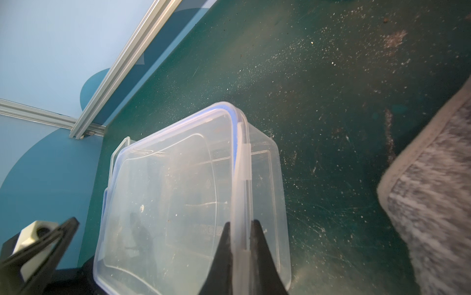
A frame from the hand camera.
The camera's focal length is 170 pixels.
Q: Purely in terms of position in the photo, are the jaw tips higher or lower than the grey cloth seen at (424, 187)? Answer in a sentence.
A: The jaw tips are lower in the photo.
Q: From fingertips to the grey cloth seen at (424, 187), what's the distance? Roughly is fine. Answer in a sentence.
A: The distance from the fingertips to the grey cloth seen at (424, 187) is 11 centimeters.
